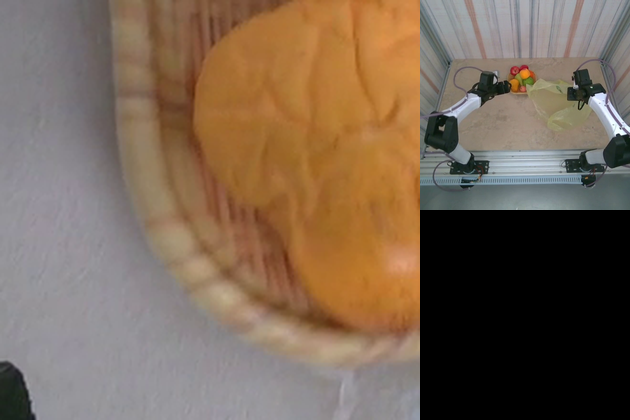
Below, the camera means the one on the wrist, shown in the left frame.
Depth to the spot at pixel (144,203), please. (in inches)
Around 7.0 in
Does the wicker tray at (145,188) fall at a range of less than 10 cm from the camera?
No
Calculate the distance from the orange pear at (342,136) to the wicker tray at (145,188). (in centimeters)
Around 5.4 cm
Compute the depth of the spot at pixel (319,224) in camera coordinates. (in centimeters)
Around 15.8 cm
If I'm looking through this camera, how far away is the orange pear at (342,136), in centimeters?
Around 14.3 cm
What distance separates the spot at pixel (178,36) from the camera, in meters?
Around 0.189 m
